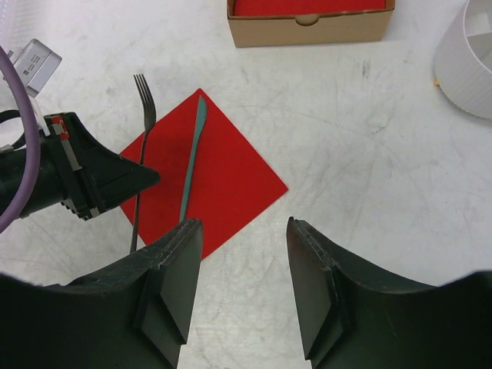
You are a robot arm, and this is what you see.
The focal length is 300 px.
[request] Which way would you flick the white cup at column 468, row 61, left or right from the camera's view, to shrink its gap to the dark fork at column 149, row 118?
[reply] Left.
[request] If a photographer sorted just the white cup at column 468, row 61 and the dark fork at column 149, row 118 into near and far layers, would the dark fork at column 149, row 118 go in the foreground or the background?
[reply] The background.
[request] A hand sweeping in sideways from the right side of the frame would come level with which one first, the dark fork at column 149, row 118 or the white cup at column 468, row 61?
[reply] The white cup.
